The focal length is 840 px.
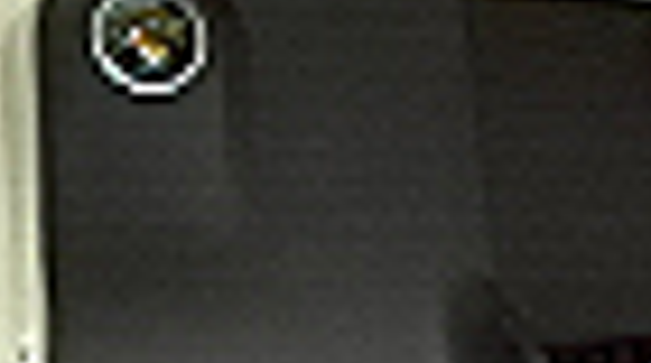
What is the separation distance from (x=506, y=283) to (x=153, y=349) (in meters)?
0.195

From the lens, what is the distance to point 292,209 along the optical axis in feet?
1.436

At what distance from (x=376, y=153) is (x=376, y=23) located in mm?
74

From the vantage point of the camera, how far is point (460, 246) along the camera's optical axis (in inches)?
17.45

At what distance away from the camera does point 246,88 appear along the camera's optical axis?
1.471 ft

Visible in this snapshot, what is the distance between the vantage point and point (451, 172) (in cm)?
45.5

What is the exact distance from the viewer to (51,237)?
417 millimetres

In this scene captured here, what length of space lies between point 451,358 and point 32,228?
209mm

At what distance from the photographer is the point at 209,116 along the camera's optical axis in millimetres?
442

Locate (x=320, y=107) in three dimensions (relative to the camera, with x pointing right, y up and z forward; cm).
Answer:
(-0.1, 3.9, 45.3)

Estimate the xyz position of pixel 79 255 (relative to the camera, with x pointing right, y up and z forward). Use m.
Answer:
(-0.113, -0.036, 0.418)

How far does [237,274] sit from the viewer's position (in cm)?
42.6

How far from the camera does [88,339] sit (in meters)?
0.410

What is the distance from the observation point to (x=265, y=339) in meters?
0.419

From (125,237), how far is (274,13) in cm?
13.8

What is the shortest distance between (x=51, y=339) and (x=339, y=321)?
0.132 meters

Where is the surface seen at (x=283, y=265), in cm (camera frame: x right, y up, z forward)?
(-2.0, -4.2, 43.0)

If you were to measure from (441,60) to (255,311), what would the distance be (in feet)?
0.562
